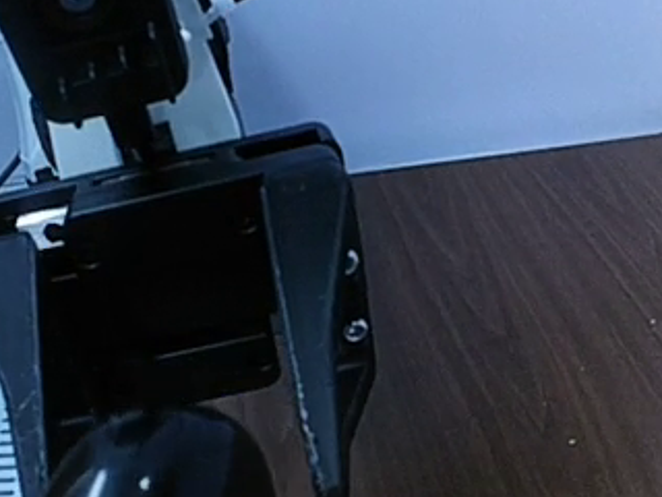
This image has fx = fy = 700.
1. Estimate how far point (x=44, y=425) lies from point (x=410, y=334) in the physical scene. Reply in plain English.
distance from point (x=410, y=334) to point (x=44, y=425) is roughly 17.7 inches
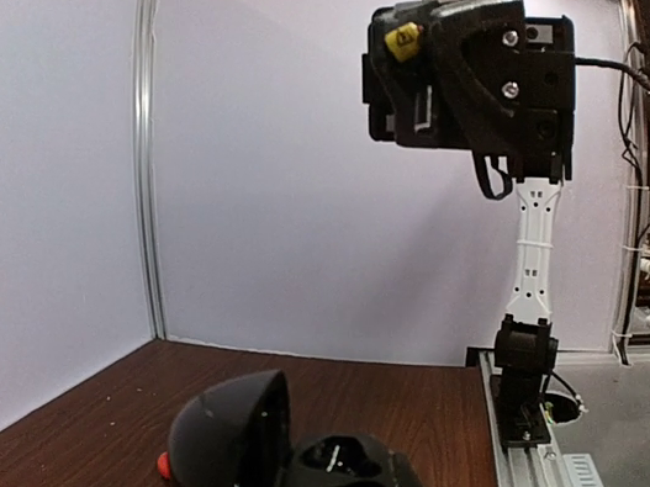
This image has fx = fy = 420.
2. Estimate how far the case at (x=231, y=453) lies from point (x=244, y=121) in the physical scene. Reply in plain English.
distance from point (x=244, y=121) to the case at (x=231, y=453) is roughly 32.9 inches
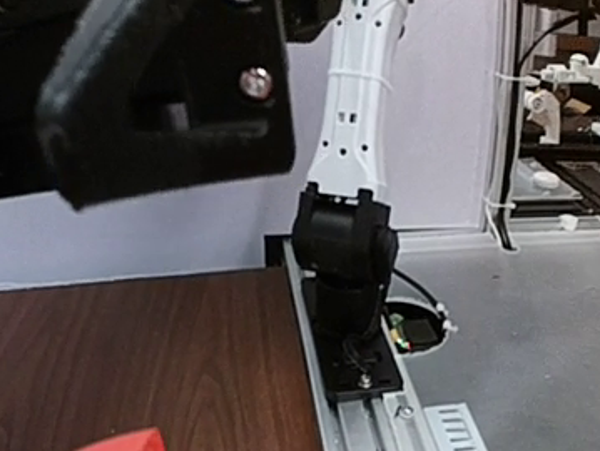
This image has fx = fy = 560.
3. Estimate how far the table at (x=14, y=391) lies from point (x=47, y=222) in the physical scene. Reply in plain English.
distance from point (x=47, y=222) to the table at (x=14, y=391) is roughly 10.5 inches
